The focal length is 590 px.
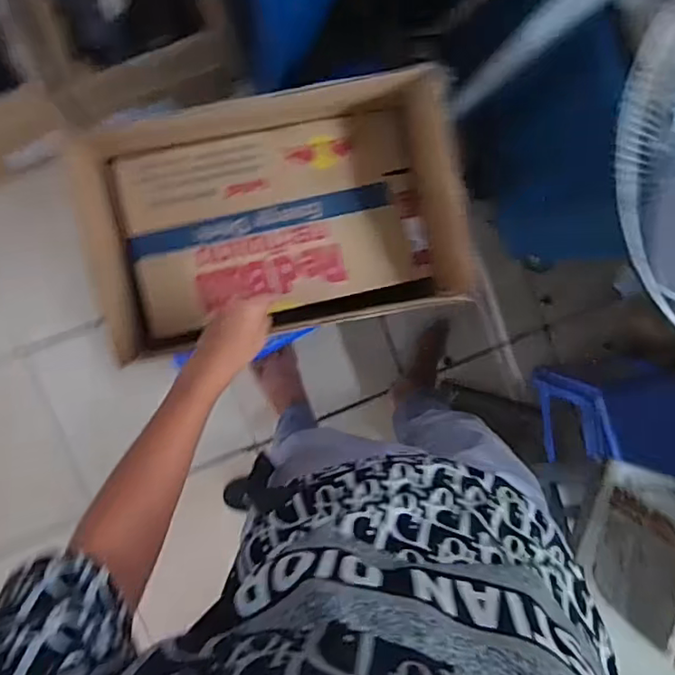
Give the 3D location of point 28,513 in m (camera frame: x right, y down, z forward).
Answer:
(-0.705, 0.402, 1.340)

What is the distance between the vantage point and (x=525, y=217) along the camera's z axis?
56.81 inches

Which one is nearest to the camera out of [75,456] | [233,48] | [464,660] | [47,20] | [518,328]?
[464,660]

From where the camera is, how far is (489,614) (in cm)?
30.9

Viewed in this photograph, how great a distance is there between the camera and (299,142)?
844 millimetres

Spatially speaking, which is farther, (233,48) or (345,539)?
(233,48)

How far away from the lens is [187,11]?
1246 mm

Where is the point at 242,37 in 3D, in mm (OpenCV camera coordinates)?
(-186, -585, 1145)

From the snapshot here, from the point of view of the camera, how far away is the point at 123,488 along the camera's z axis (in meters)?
0.51

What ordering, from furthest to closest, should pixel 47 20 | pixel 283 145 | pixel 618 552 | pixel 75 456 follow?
pixel 75 456
pixel 47 20
pixel 283 145
pixel 618 552

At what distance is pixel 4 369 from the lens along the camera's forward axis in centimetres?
152.8

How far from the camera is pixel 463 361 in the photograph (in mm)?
1427

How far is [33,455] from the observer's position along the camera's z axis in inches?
52.62

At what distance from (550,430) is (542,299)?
1.078ft

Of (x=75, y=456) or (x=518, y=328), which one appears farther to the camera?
(x=518, y=328)

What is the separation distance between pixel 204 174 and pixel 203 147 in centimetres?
3.5

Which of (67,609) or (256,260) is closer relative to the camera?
(67,609)

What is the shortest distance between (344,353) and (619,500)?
30.54 inches

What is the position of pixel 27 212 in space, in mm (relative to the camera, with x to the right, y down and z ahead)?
(-775, -314, 1469)

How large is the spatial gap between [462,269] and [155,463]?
46.6 cm

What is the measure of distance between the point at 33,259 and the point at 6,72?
52.6 centimetres

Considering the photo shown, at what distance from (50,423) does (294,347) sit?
1.917 feet

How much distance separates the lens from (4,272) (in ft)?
4.83
